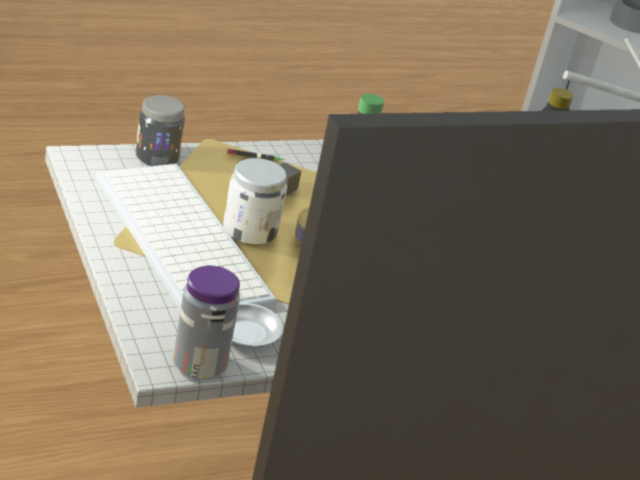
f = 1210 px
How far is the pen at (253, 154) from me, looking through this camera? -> 1.95 meters.
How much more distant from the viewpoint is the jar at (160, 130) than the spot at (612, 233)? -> 0.82 meters.
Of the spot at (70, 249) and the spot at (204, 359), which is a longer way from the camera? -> The spot at (70, 249).
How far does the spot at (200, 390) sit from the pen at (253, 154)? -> 0.57 meters.
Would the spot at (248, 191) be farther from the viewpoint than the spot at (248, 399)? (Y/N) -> N.
